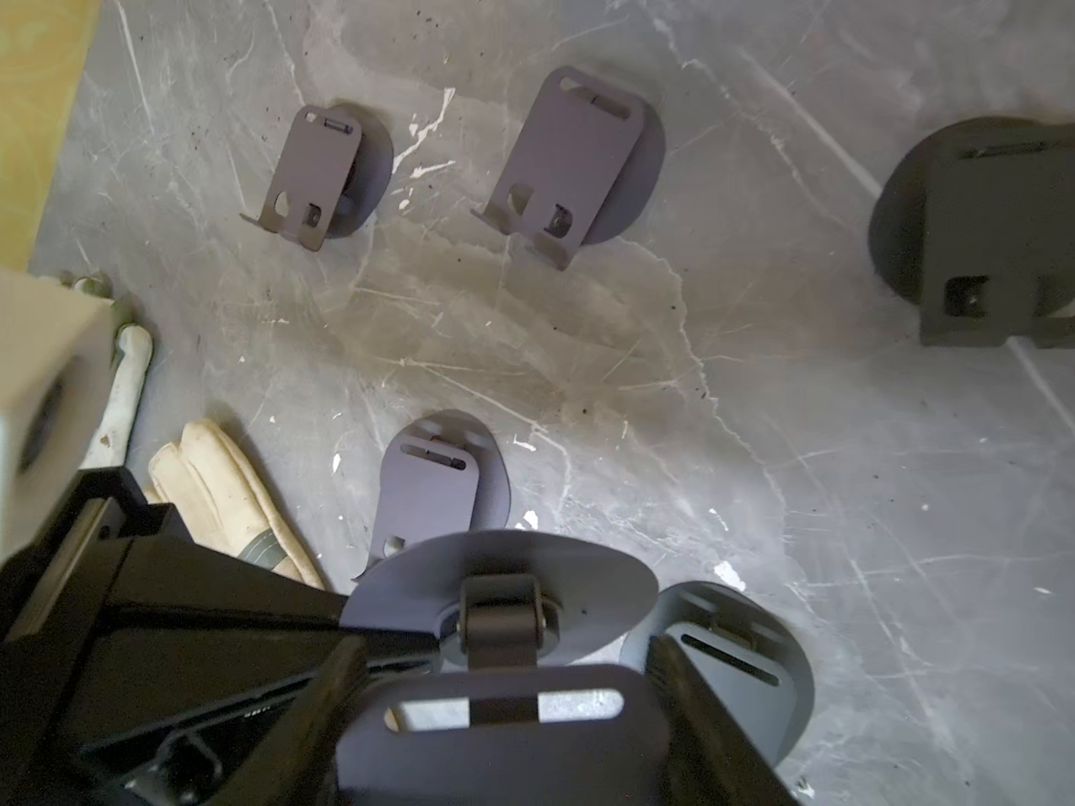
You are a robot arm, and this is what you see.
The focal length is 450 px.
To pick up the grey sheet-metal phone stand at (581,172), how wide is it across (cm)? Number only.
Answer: 7.6
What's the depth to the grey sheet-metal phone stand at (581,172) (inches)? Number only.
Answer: 9.2
